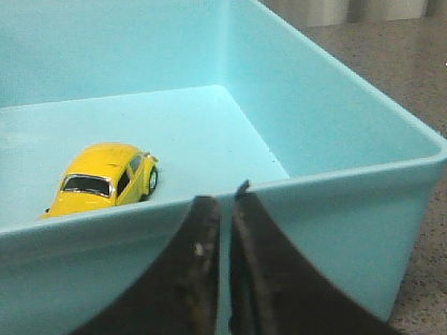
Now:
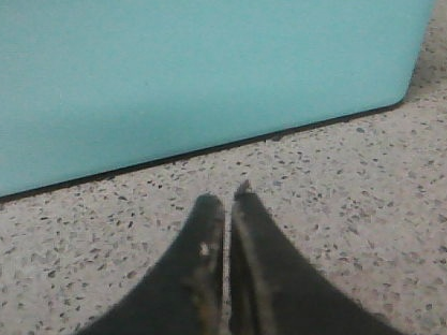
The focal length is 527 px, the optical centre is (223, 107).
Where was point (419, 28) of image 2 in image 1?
[399, 274]
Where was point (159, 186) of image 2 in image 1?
out of view
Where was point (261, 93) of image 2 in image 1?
hidden
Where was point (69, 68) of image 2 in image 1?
hidden
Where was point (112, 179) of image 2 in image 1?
out of view
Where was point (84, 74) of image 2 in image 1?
hidden
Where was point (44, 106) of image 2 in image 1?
out of view
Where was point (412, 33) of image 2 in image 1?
[393, 278]
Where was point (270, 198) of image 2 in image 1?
out of view
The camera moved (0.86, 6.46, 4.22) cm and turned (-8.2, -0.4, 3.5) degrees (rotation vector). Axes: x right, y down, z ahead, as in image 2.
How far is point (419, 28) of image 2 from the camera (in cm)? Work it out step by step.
In image 1: (399, 274)
Lens distortion: small
Without the rotation = (399, 274) rotated by (8.2, 0.4, -3.5) degrees = (405, 184)
Disparity in y = 184 - 28 = 156 px
Pixels from centre = 184 - 107 = 77 px
Depth = (focal length * move down - pixels from centre * move ahead) / disparity = (527 * 6.46 - 77 * 4.22) / 156 = (3404.42 - 324.94) / 156 = 3079.48 / 156 = 19.7 cm
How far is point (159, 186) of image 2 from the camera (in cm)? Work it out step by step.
In image 1: out of view, so can't triangulate
Depth: about 19.4 cm
